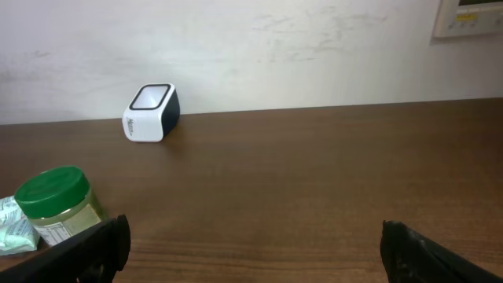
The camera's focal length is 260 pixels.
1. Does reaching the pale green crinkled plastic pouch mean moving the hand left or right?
Left
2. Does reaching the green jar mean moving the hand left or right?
Left
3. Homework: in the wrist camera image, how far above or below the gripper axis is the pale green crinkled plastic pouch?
Down 14.5 cm
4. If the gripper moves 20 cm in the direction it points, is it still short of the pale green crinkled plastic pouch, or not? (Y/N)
N
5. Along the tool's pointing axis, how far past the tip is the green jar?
14.3 cm
